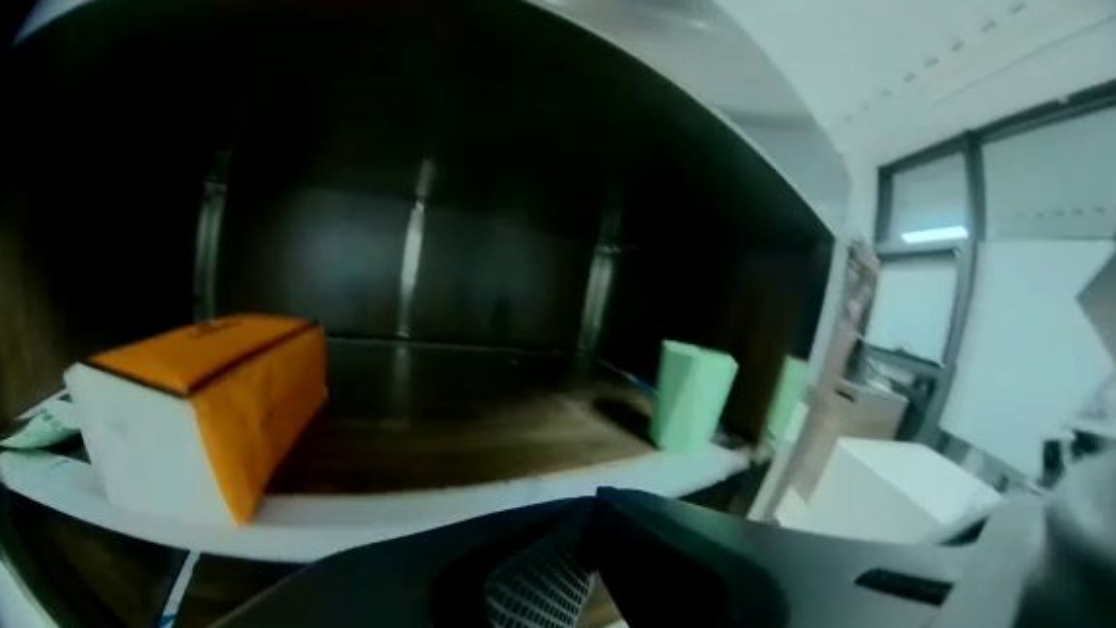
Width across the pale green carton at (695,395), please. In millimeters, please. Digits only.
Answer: 62
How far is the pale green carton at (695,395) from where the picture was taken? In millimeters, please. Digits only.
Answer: 232
